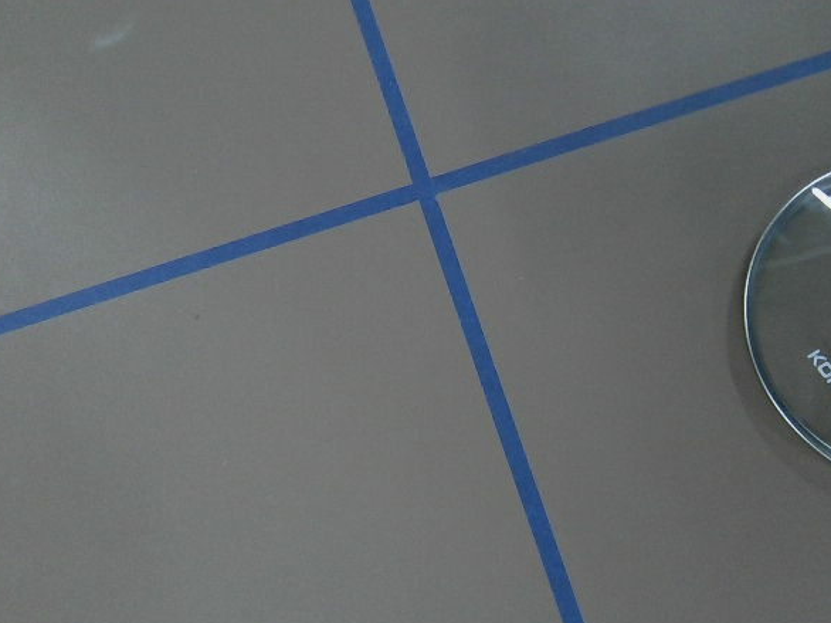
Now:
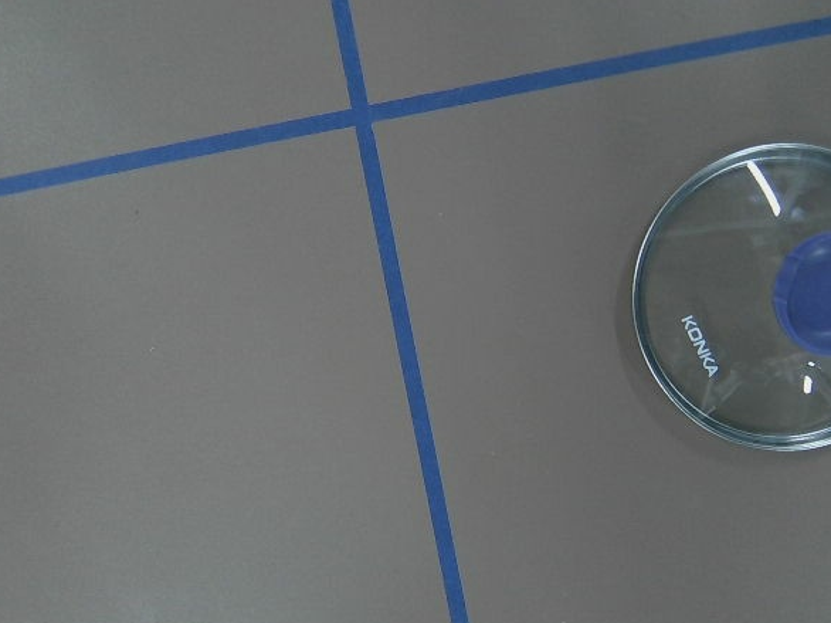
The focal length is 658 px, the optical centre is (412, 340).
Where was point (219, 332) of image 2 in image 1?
[296, 435]
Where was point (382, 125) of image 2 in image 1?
[446, 195]
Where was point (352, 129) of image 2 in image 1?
[416, 204]
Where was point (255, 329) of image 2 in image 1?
[337, 427]
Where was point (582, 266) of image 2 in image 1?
[683, 312]
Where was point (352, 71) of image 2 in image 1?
[409, 146]
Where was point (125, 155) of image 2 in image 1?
[181, 259]
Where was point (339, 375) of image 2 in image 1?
[435, 466]
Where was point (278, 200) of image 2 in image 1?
[347, 285]
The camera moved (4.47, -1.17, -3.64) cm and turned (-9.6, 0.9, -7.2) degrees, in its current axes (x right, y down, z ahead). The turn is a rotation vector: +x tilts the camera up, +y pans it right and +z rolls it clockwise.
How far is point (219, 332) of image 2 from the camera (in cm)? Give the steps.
Match in image 1: (296, 435)
Lens distortion: small
With the camera's turn undone = (296, 435) rotated by (9.6, -0.9, 7.2) degrees = (282, 309)
Disparity in x = 282 - 219 = 63 px
Pixels from centre = 282 - 412 = -130 px
Depth = (focal length * move right - pixels from centre * move ahead) / disparity = (658 * 4.47 - (-130) * (-3.64)) / 63 = (2941.26 - 473.2) / 63 = 2468.06 / 63 = 39.2 cm
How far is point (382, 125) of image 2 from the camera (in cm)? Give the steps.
Match in image 1: (446, 195)
Lens distortion: small
With the camera's turn undone = (446, 195) rotated by (9.6, -0.9, 7.2) degrees = (463, 79)
Disparity in x = 463 - 382 = 81 px
Pixels from centre = 463 - 412 = 51 px
Depth = (focal length * move right - pixels from centre * move ahead) / disparity = (658 * 4.47 - 51 * (-3.64)) / 81 = (2941.26 - (-185.64)) / 81 = 3126.9 / 81 = 38.6 cm
